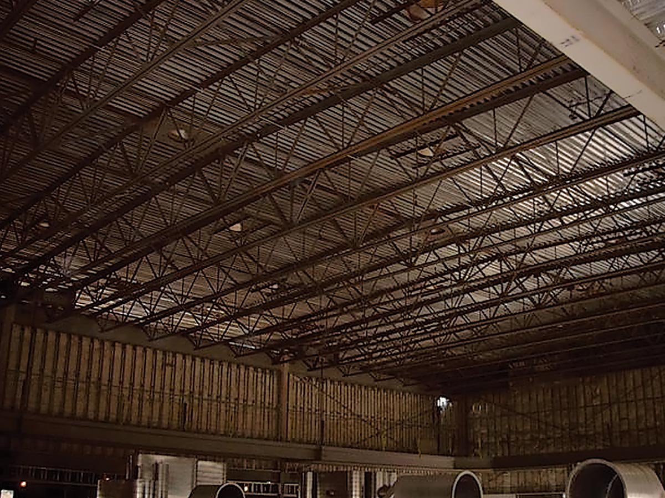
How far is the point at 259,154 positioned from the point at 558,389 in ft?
103

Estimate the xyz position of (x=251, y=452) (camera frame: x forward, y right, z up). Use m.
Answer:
(39.31, -3.95, -10.00)

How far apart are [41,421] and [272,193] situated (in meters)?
14.9

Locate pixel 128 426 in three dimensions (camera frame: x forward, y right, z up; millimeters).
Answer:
(35406, -8978, -7830)

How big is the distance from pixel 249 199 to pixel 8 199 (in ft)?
29.9

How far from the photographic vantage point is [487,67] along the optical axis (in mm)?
18766

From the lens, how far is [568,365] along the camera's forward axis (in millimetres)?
46438

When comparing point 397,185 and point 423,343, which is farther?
point 423,343

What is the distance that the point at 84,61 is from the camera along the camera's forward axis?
18703 millimetres

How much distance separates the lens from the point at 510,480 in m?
48.3

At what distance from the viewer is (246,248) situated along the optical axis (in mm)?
26672

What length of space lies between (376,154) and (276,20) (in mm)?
6480

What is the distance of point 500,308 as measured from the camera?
39.5 m

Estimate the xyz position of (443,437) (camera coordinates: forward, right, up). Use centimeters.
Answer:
(5141, 708, -1211)

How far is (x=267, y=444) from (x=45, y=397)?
36.2 ft

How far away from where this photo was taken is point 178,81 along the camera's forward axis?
19.6 meters

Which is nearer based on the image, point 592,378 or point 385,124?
point 385,124

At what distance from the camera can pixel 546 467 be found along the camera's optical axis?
149 ft

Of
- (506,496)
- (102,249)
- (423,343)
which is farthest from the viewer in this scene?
(423,343)

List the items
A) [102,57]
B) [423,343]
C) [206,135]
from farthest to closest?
[423,343], [206,135], [102,57]

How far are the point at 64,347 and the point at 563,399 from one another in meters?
28.1

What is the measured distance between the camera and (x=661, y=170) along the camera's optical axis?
2348cm
